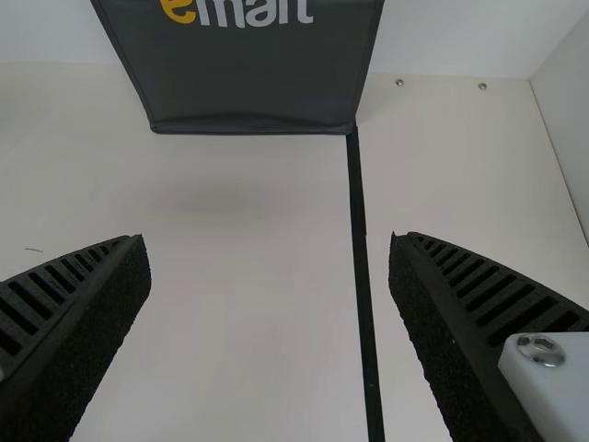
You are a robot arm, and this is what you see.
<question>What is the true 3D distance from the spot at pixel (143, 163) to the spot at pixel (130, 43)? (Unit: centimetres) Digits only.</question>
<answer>16.1</answer>
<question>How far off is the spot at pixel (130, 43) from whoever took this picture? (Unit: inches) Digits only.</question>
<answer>15.5</answer>
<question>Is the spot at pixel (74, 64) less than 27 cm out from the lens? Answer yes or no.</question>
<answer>No</answer>
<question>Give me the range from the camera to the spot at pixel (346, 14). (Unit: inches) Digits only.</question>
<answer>14.3</answer>
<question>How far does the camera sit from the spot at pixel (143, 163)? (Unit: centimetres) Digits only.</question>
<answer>50.3</answer>
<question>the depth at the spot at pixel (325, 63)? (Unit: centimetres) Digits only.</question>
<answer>42.1</answer>
